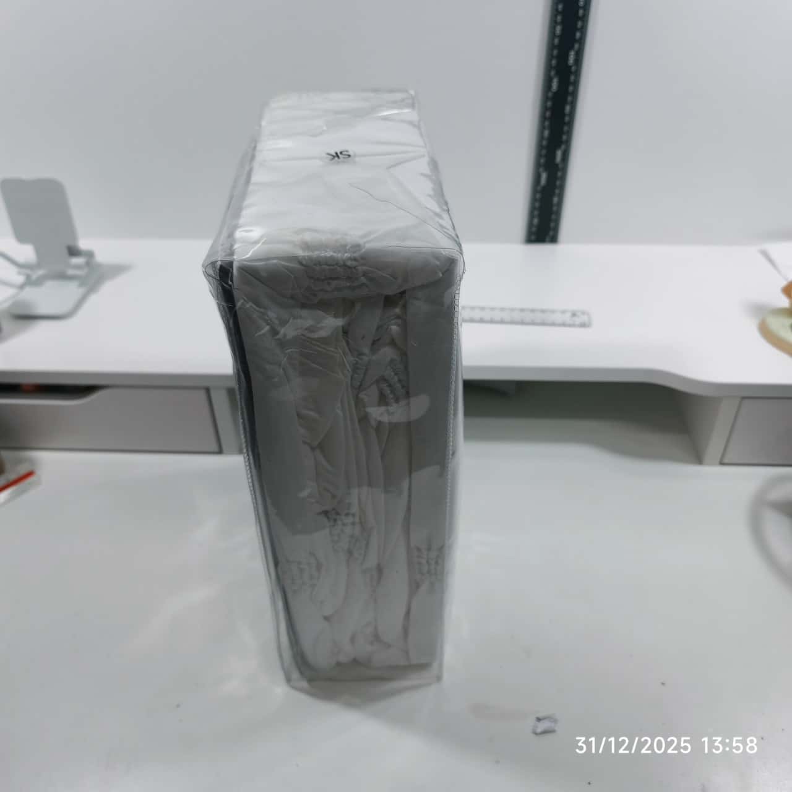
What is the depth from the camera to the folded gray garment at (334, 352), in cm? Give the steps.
Edge pixels: (334, 93), (334, 681)
Physical size parallel to the image plane ≈ 40.0 cm
Size in pixels = 681 - 93 = 588 px
Focal length ≈ 700 px
Distance = focal length · physical size / size in pixels = 700 · 40.0 / 588 = 47.6 cm
